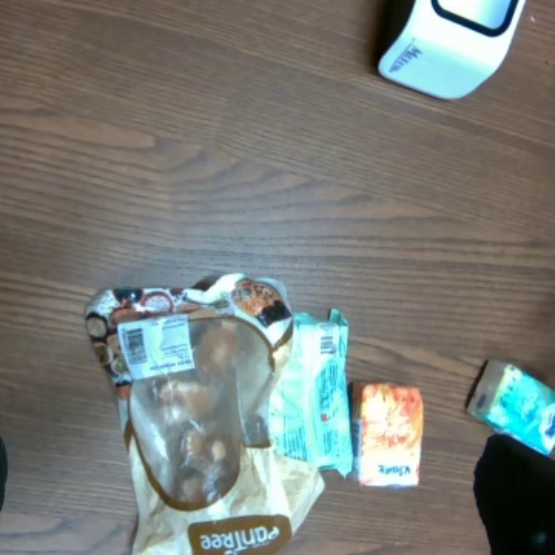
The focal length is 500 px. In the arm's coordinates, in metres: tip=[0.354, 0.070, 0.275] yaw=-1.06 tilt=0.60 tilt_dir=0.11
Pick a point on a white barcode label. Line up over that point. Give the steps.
White barcode label: at (153, 339)
Going straight down, the gripper lands at: (136, 361)
Offset right in the image ~ 0.010 m
Offset up in the image ~ 0.015 m
Image right, in the arm's axes = (cos(yaw), sin(yaw)) = (cos(-1.06), sin(-1.06)) = (0.489, -0.872)
Image up, in the arm's axes = (-sin(yaw), cos(yaw)) = (0.872, 0.489)
Move = offset right * image right + offset up * image up = 0.010 * (0.489, -0.872) + 0.015 * (0.872, 0.489) = (0.018, -0.001) m
New position = tip + move = (0.354, 0.070) + (0.018, -0.001) = (0.372, 0.069) m
Distance to move = sqrt(0.018**2 + (-0.001)**2) = 0.018 m
Lined up already (within 0.02 m)? 0.018 < 0.02, so yes
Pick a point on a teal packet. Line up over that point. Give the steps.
Teal packet: at (523, 409)
Going straight down, the gripper lands at: (136, 361)
Offset right in the image ~ 0.309 m
Offset up in the image ~ -0.041 m
Image right, in the arm's axes = (cos(yaw), sin(yaw)) = (cos(-1.06), sin(-1.06)) = (0.489, -0.872)
Image up, in the arm's axes = (-sin(yaw), cos(yaw)) = (0.872, 0.489)
Move = offset right * image right + offset up * image up = 0.309 * (0.489, -0.872) + (-0.041) * (0.872, 0.489) = (0.115, -0.289) m
New position = tip + move = (0.354, 0.070) + (0.115, -0.289) = (0.469, -0.219) m
Distance to move = sqrt(0.115**2 + (-0.289)**2) = 0.311 m
Lined up already (within 0.02 m)? 0.311 >= 0.02, so no
